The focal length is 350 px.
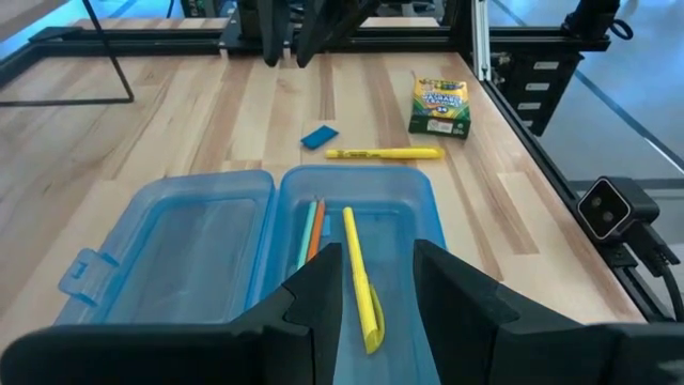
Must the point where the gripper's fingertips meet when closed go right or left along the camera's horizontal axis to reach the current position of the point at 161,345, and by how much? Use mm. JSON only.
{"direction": "left", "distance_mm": 29}

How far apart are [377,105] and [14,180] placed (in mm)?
436

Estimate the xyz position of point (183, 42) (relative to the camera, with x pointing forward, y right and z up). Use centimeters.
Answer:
(60.4, -28.5, 27.0)

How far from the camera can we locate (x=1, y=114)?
1.505 ft

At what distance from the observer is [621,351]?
0.117 feet

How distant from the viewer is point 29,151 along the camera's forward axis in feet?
1.33

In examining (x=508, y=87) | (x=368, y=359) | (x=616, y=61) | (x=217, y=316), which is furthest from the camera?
(x=616, y=61)

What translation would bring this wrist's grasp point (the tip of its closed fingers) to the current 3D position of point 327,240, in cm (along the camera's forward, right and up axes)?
(21.3, -2.7, -2.2)

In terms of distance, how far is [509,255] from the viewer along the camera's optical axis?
314 millimetres

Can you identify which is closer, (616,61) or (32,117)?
(32,117)

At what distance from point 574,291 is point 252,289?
0.862 feet

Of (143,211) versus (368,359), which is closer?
(368,359)

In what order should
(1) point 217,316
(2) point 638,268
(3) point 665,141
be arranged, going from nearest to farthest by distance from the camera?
(1) point 217,316
(2) point 638,268
(3) point 665,141

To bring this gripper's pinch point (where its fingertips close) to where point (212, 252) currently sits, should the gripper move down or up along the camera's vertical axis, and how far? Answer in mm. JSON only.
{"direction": "down", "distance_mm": 32}

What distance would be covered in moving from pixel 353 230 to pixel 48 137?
0.41m

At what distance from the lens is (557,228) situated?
0.34 metres

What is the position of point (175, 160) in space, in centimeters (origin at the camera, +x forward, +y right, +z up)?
(39.9, -19.6, 4.1)

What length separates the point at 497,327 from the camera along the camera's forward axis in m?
0.06

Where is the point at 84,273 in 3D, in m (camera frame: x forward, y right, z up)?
(0.270, -0.205, -0.061)

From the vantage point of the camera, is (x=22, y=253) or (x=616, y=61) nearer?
(x=22, y=253)

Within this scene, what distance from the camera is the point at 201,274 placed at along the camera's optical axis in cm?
29.4

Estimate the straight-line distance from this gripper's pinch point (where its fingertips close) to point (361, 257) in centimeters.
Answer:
19.3

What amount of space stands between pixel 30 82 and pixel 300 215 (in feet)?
1.67

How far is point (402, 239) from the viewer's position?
1.067 ft

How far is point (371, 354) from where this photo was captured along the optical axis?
0.818 feet

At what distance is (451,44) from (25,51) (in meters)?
0.73

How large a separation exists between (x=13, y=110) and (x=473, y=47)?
0.68m
